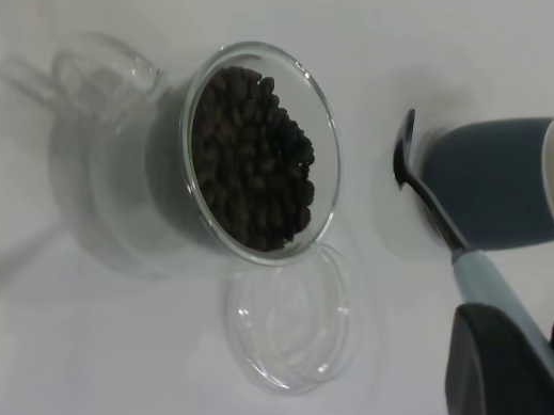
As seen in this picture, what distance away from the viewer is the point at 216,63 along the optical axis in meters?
0.24

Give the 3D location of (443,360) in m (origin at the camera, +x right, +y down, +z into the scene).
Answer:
(0.121, 0.111, 0.480)

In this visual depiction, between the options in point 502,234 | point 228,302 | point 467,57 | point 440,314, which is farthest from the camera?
point 467,57

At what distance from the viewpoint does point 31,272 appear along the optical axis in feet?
0.90

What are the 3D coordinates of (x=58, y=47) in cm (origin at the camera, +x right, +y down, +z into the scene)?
(-9.6, -7.1, 29.0)

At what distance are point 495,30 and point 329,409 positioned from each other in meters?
0.38

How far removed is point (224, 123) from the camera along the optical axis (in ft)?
0.83

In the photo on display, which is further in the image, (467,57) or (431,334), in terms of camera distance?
(467,57)

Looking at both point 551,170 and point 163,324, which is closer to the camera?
point 163,324

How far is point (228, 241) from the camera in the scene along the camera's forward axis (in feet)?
0.78

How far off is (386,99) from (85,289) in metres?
0.26

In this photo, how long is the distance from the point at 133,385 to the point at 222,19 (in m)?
0.20

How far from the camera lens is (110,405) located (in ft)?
0.96

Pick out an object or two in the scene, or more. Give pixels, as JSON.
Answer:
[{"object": "blue spoon", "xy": [436, 206]}, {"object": "clear coffee cup", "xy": [139, 169]}]

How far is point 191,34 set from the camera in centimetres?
34.3

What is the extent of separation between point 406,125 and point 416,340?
0.15 metres

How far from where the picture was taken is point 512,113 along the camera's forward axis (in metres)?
0.60

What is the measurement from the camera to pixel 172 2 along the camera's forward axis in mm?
337
